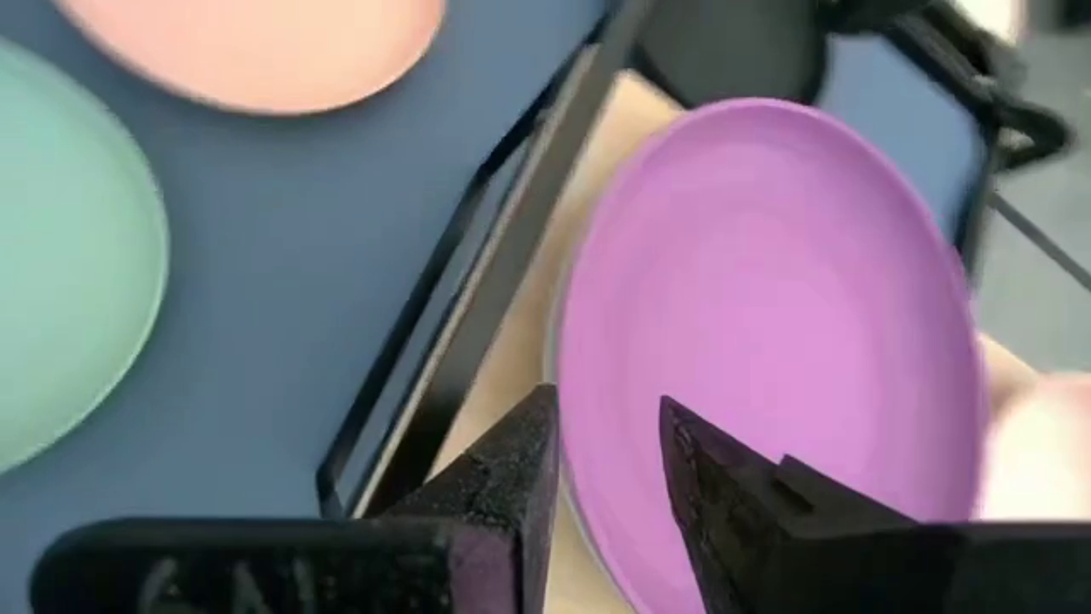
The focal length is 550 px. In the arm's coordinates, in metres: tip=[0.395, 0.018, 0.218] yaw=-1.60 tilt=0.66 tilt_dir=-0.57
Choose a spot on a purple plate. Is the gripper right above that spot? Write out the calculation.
Purple plate: pixel (767, 304)
Spot straight below the gripper: (493, 409)
Offset right in the picture ≈ 0.106 m
Offset up in the picture ≈ 0.041 m
Picture right, in the arm's axes = (cos(yaw), sin(yaw)) = (cos(-1.60), sin(-1.60)) = (-0.029, -1.000)
Picture up, in the arm's axes = (-sin(yaw), cos(yaw)) = (1.000, -0.029)
Move = offset right × picture right + offset up × picture up = 0.106 × (-0.029, -1.000) + 0.041 × (1.000, -0.029) = (0.038, -0.107) m
New position = tip + move = (0.395, 0.018) + (0.038, -0.107) = (0.433, -0.089) m
Length of the move = √(0.038² + (-0.107)²) = 0.114 m
Lined up (within 0.02 m)? 0.114 ≥ 0.02, so no
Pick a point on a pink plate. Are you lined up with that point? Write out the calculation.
Pink plate: pixel (259, 57)
Spot straight below the gripper: (493, 409)
Offset right in the picture ≈ -0.099 m
Offset up in the picture ≈ 0.187 m
Picture right, in the arm's axes = (cos(yaw), sin(yaw)) = (cos(-1.60), sin(-1.60)) = (-0.029, -1.000)
Picture up, in the arm's axes = (-sin(yaw), cos(yaw)) = (1.000, -0.029)
Move = offset right × picture right + offset up × picture up = -0.099 × (-0.029, -1.000) + 0.187 × (1.000, -0.029) = (0.190, 0.094) m
New position = tip + move = (0.395, 0.018) + (0.190, 0.094) = (0.585, 0.112) m
Length of the move = √(0.190² + 0.094²) = 0.212 m
Lined up (within 0.02 m)? 0.212 ≥ 0.02, so no
